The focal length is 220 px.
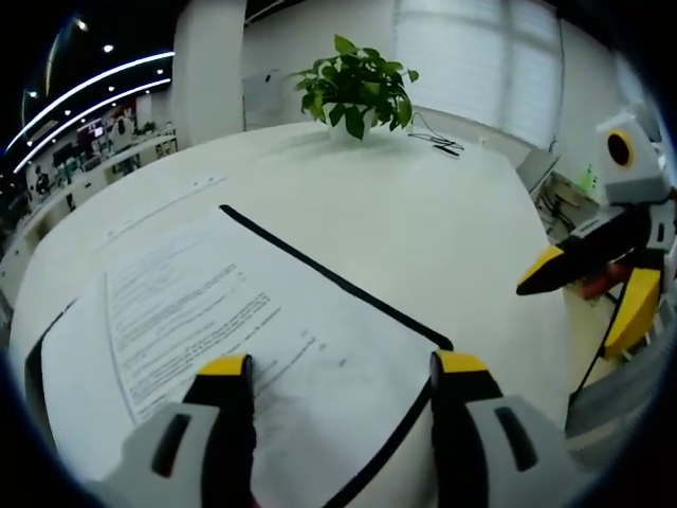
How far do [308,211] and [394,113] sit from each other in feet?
1.905

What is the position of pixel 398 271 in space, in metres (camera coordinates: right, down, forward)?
(0.052, 0.016, 0.199)

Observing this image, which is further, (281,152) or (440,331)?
(281,152)

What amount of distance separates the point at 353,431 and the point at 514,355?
0.455 feet

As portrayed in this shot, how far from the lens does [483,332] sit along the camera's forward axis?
0.475 feet

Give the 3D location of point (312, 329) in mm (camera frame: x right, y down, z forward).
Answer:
(-18, 49, 137)

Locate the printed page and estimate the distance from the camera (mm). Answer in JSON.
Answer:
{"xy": [212, 307], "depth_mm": 143}

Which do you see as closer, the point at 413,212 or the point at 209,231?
the point at 209,231

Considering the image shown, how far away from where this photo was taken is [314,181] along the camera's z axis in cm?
35.8

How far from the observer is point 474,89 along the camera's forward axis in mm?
1333

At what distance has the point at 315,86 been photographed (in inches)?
20.95

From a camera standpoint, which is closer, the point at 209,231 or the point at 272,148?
the point at 209,231

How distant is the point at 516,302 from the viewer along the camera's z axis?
6.61 inches

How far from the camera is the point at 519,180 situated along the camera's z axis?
593mm

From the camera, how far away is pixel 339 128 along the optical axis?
59.7cm

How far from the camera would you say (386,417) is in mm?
93

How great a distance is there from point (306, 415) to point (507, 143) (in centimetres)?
233.4

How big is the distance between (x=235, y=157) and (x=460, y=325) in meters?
0.601
